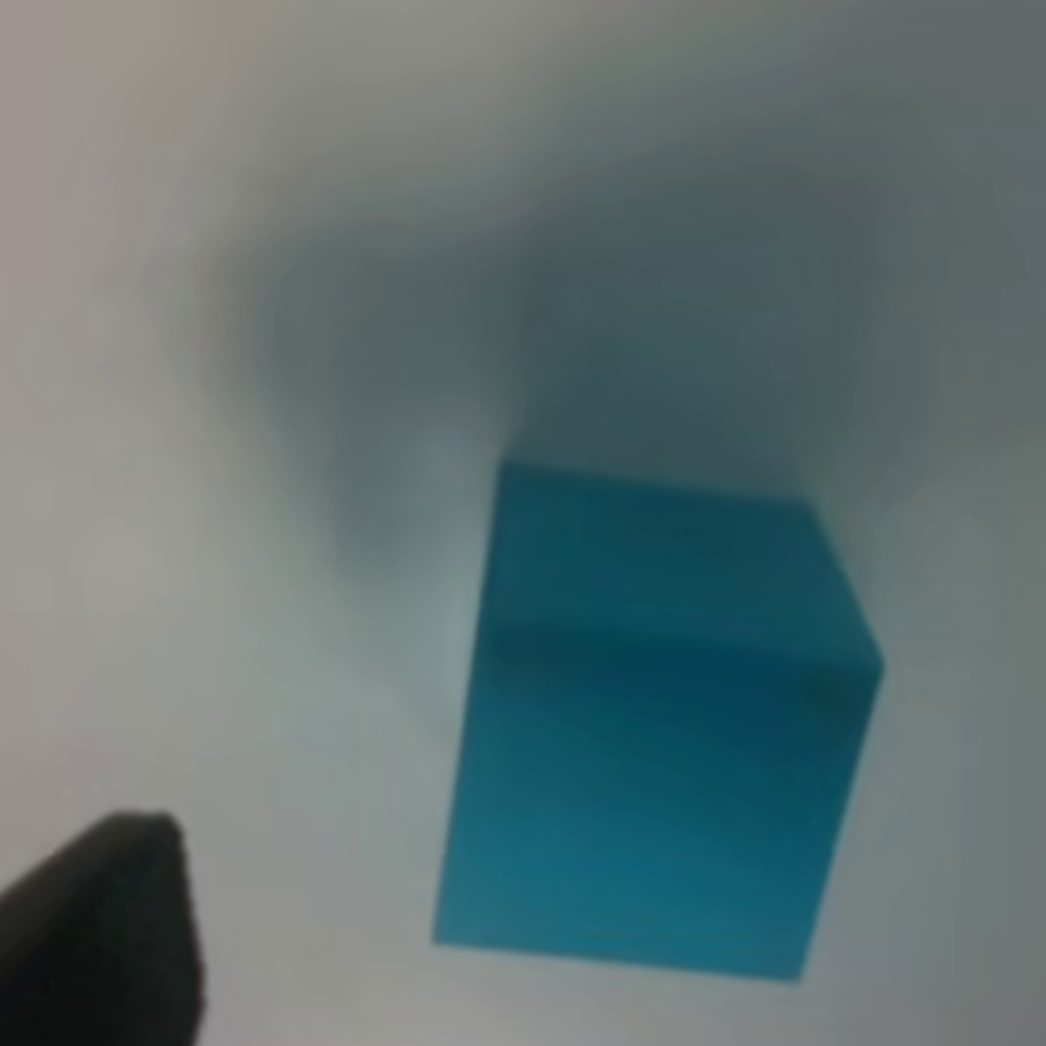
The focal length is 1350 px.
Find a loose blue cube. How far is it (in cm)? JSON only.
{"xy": [657, 719], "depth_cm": 13.0}
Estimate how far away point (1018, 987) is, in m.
0.197
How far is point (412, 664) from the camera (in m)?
0.174
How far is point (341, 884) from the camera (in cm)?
18.5
